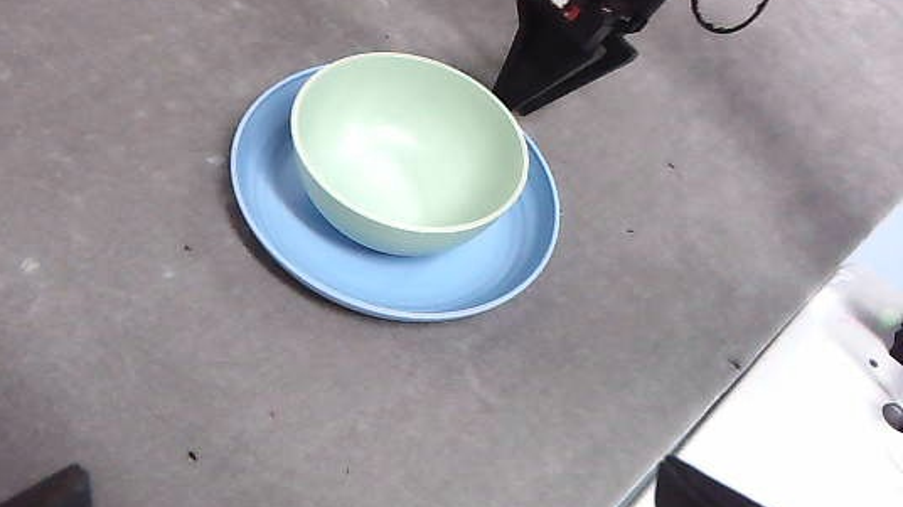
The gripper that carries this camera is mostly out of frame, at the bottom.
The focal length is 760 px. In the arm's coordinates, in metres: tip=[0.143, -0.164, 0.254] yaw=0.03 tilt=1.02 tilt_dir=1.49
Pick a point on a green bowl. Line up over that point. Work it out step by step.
Green bowl: at (410, 150)
Going straight down, the gripper lands: below the image
Offset right in the image ≈ 0.057 m
Offset up in the image ≈ 0.317 m
Image right, in the arm's axes = (cos(yaw), sin(yaw)) = (cos(0.03), sin(0.03)) = (1.000, 0.030)
Image up, in the arm's axes = (-sin(yaw), cos(yaw)) = (-0.030, 1.000)
Move = offset right · image right + offset up · image up = 0.057 · (1.000, 0.030) + 0.317 · (-0.030, 1.000) = (0.047, 0.319) m
Goal = tip + move = (0.143, -0.164) + (0.047, 0.319) = (0.190, 0.155) m
Length of the move = √(0.047² + 0.319²) = 0.322 m
Already lined up (within 0.02 m)? 0.322 ≥ 0.02, so no
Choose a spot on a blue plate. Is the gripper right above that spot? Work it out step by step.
Blue plate: at (459, 282)
Going straight down, the gripper lands: below the image
Offset right in the image ≈ 0.086 m
Offset up in the image ≈ 0.225 m
Image right, in the arm's axes = (cos(yaw), sin(yaw)) = (cos(0.03), sin(0.03)) = (1.000, 0.030)
Image up, in the arm's axes = (-sin(yaw), cos(yaw)) = (-0.030, 1.000)
Move = offset right · image right + offset up · image up = 0.086 · (1.000, 0.030) + 0.225 · (-0.030, 1.000) = (0.079, 0.228) m
Goal = tip + move = (0.143, -0.164) + (0.079, 0.228) = (0.222, 0.064) m
Length of the move = √(0.079² + 0.228²) = 0.241 m
Lined up (within 0.02 m)? 0.241 ≥ 0.02, so no
